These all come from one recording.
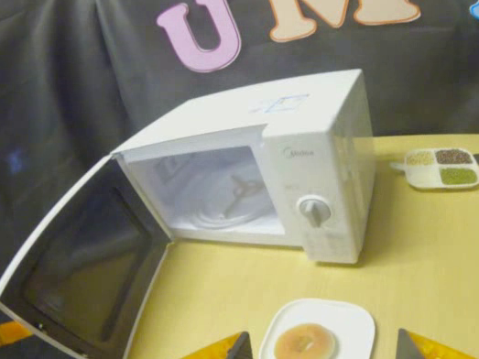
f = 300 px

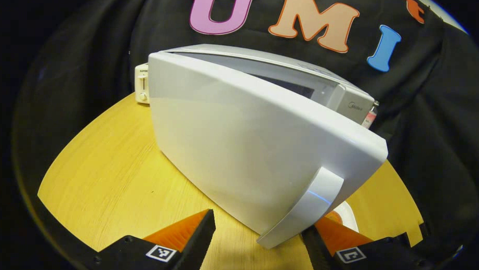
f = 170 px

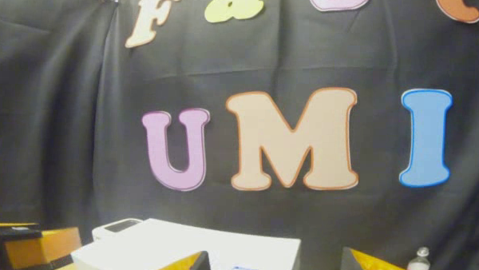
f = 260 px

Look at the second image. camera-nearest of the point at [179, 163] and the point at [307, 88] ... point at [307, 88]
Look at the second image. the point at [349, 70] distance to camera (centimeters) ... 52.3
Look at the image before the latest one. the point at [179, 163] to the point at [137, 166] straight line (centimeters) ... 11.3
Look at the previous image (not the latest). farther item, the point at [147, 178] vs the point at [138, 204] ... point at [147, 178]
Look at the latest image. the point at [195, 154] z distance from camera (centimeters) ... 75.7
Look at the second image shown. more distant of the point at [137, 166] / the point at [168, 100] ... point at [137, 166]
